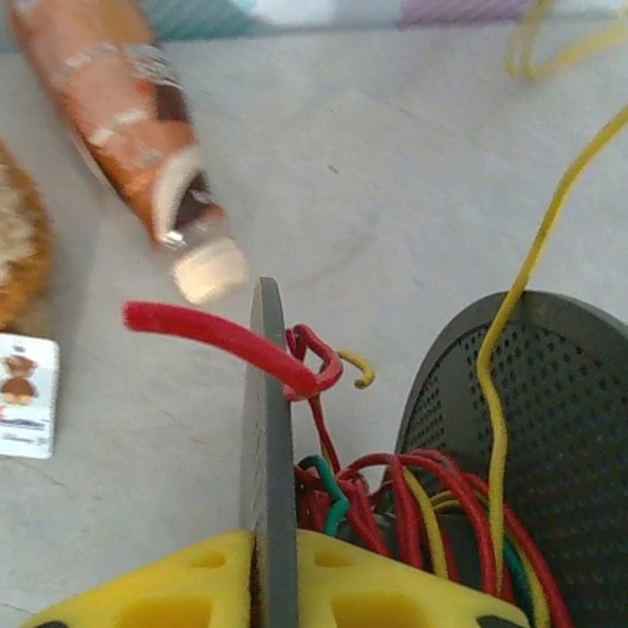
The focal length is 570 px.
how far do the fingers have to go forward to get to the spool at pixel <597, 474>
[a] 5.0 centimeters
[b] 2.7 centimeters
[b] 2.7 centimeters
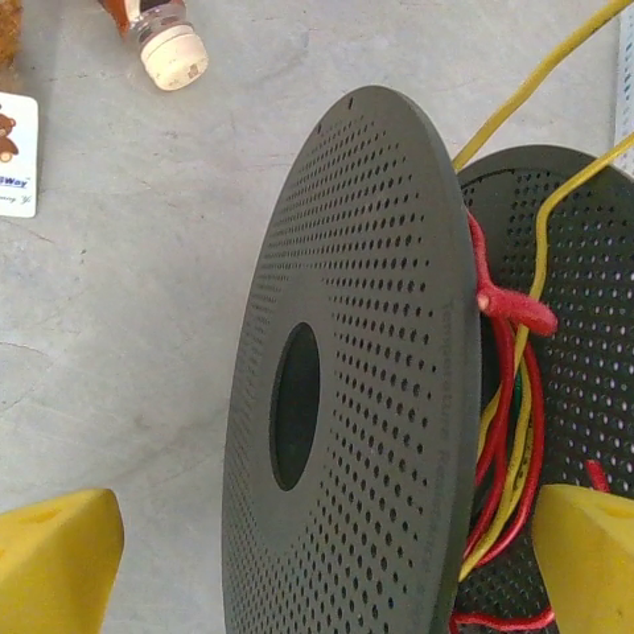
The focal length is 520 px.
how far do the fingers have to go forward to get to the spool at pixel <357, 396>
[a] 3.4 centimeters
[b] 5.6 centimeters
[a] 3.4 centimeters
